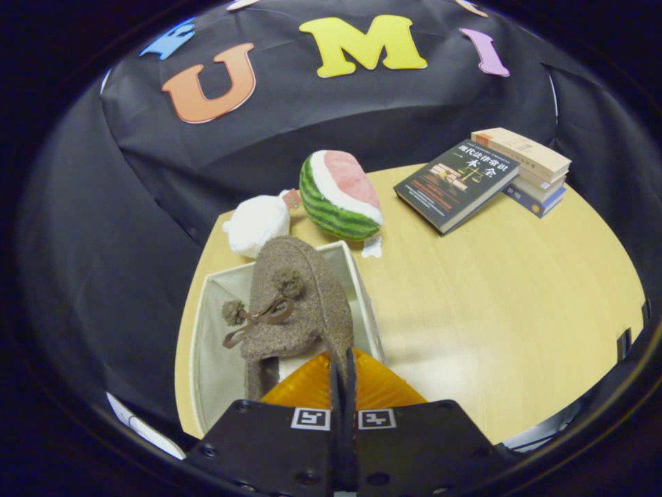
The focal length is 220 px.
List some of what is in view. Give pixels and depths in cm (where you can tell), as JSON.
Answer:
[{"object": "plush watermelon slice", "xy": [338, 197], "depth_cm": 37.1}, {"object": "round wooden table", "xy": [512, 304], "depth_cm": 25.5}, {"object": "brown felt shoe", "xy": [301, 304]}, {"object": "open white storage box", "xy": [207, 324], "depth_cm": 21.7}, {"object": "white plush", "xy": [257, 224], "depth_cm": 40.7}]

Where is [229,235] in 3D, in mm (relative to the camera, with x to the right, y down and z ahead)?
(-211, -31, 429)

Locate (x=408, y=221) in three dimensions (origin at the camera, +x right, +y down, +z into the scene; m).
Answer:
(0.167, -0.069, 0.459)

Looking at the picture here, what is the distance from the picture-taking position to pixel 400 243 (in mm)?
422

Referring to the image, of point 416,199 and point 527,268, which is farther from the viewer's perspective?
point 416,199

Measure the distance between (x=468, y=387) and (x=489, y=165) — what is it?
0.487 metres

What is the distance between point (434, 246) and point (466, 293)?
0.125 meters

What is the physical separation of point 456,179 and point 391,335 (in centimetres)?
37.8

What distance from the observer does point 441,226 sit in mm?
379

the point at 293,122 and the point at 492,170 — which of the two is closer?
the point at 492,170

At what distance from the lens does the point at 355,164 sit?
1.470 feet

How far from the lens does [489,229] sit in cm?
37.8

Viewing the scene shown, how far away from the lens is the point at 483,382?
192 mm

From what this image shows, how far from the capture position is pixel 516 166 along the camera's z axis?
0.314m

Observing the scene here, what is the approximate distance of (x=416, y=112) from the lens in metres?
0.533

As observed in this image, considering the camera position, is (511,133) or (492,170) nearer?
(492,170)

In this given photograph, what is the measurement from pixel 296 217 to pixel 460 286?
0.419 metres

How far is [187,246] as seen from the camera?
2.603ft
